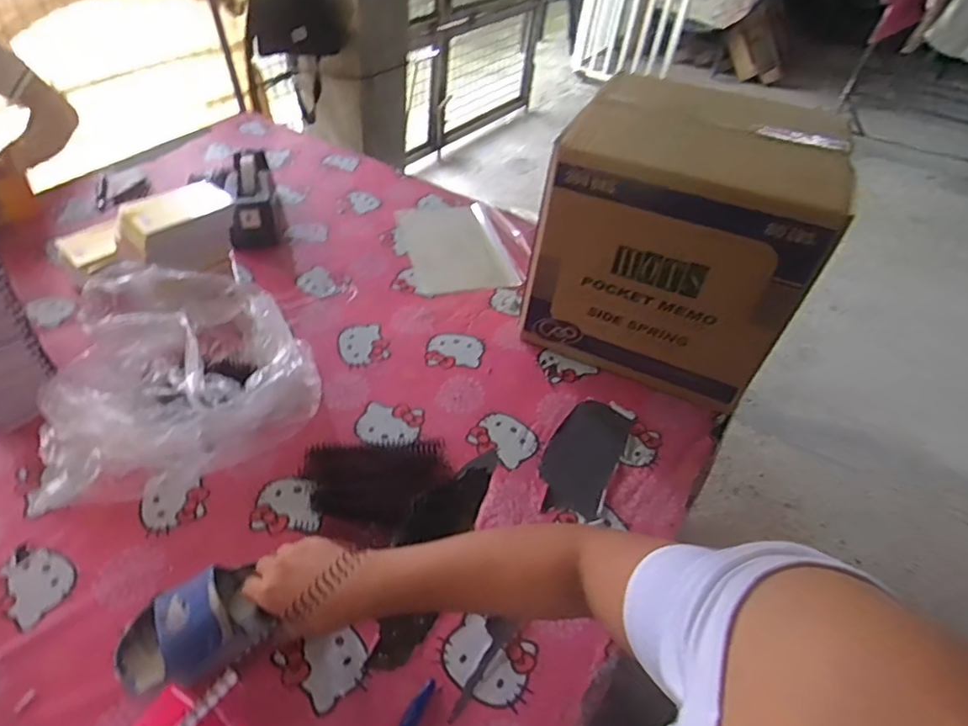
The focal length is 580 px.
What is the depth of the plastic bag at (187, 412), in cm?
71.3
